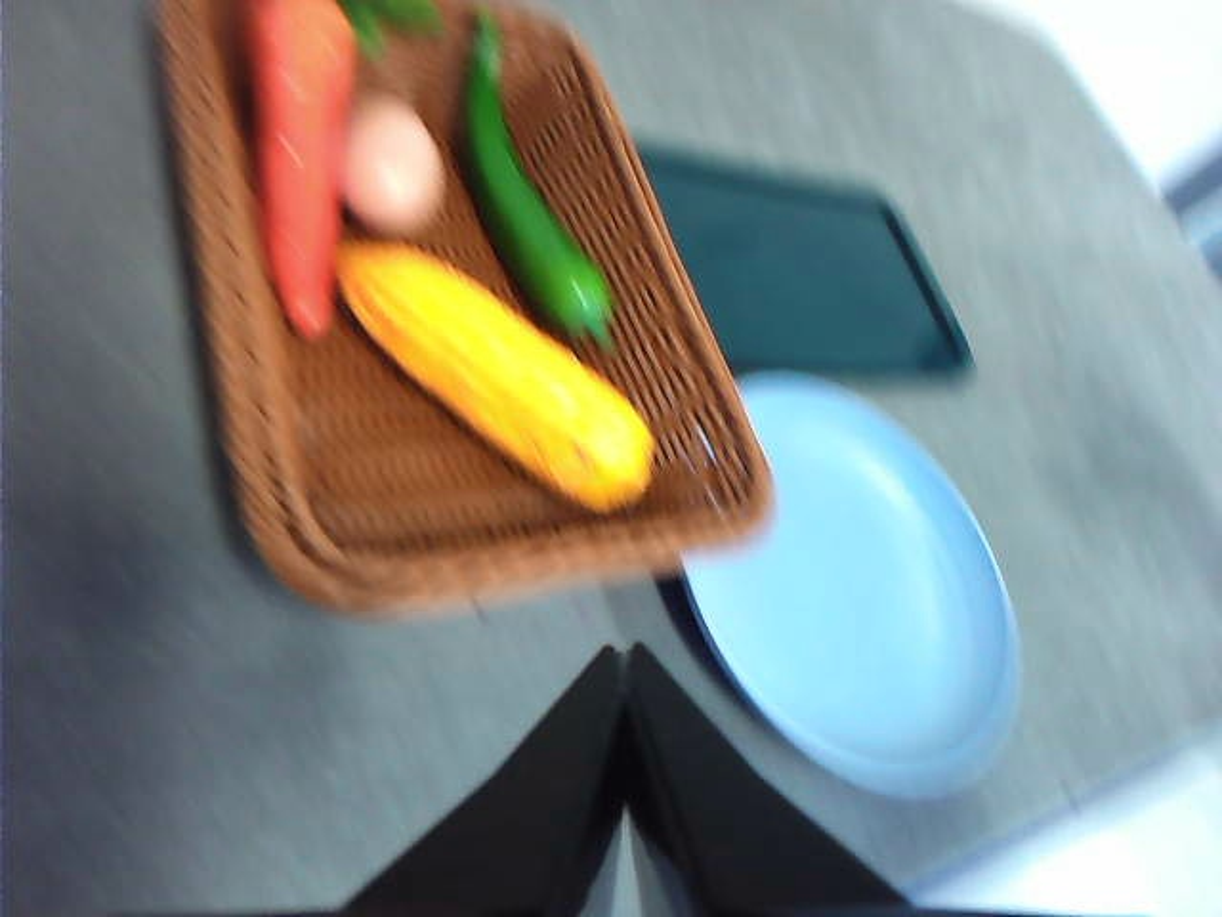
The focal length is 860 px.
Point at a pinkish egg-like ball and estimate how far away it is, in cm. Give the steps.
Pixel: (392, 163)
Opposite edges: (384, 229), (404, 103)
Size in the image = sqrt((404 - 384)**2 + (229 - 103)**2) = 128 px
Physical size ~ 5.6 cm
Depth = focal length * physical size / size in the image = 860 * 5.6 / 128 = 37.6 cm
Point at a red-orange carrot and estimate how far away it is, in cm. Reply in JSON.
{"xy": [296, 153], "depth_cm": 33.3}
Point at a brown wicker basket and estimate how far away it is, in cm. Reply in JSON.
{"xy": [258, 469], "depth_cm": 24.7}
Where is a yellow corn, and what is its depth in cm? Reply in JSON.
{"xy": [493, 373], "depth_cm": 31.7}
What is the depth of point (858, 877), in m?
0.07
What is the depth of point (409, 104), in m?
0.42
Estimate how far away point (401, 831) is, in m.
0.28
